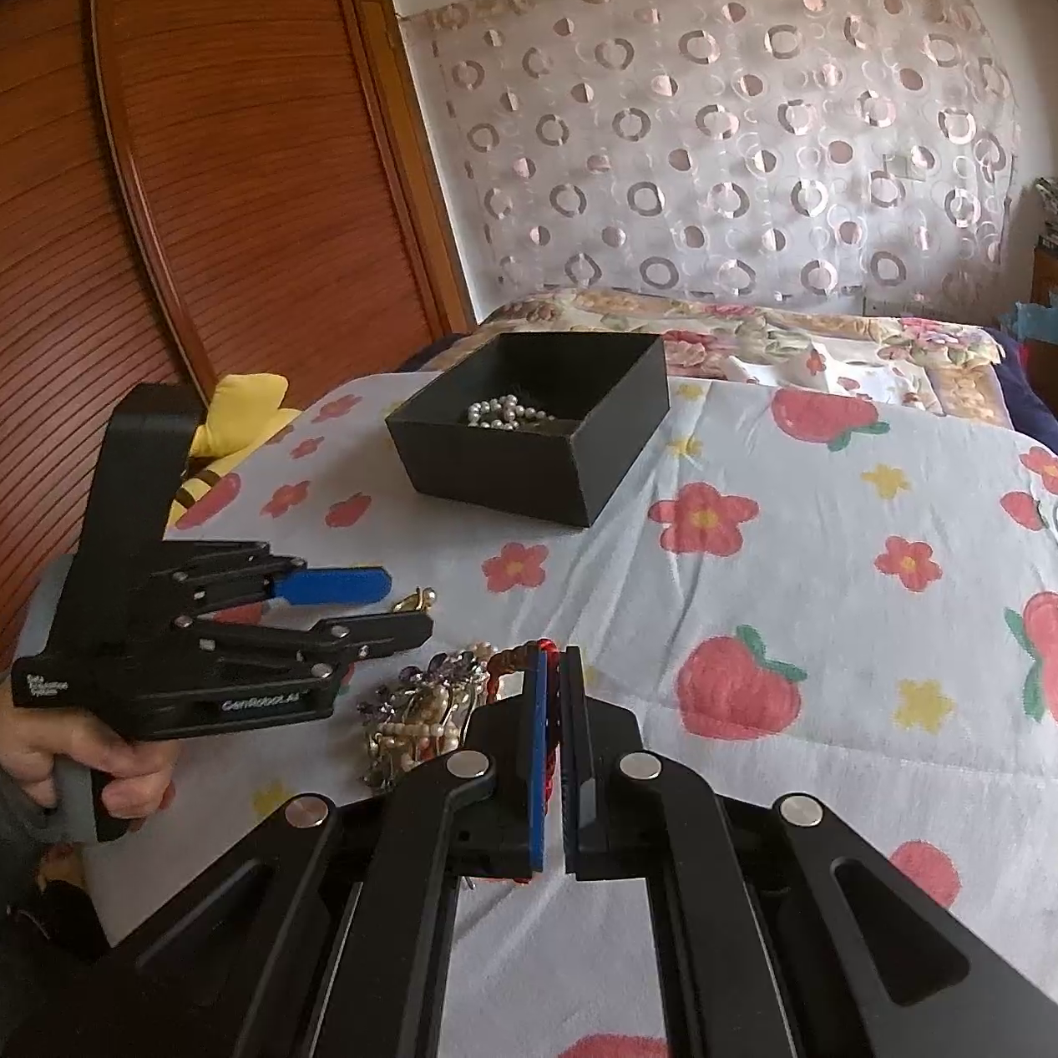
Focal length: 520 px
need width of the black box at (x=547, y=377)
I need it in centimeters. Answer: I'd say 15.6 cm.
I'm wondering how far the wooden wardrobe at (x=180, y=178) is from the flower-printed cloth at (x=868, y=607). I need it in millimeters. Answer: The distance is about 1121 mm.
